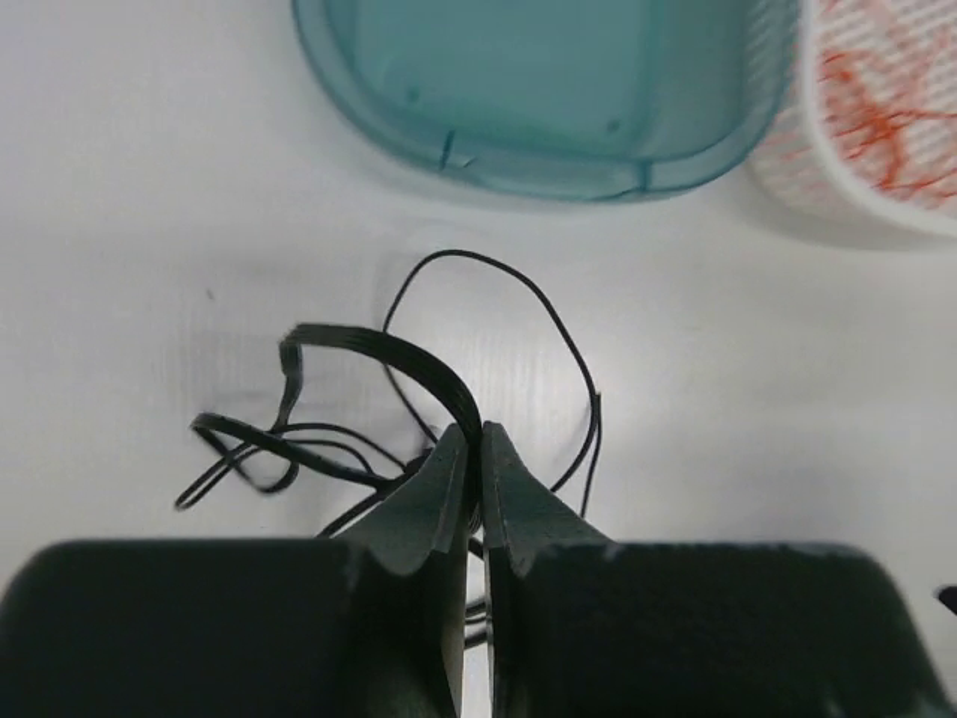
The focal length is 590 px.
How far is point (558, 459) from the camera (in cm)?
36.9
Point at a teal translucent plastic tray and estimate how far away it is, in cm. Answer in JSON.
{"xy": [546, 97], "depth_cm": 36.2}
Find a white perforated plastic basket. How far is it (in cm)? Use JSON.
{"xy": [859, 148], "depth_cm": 39.8}
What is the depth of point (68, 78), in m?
0.31
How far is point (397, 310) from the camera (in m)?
0.35
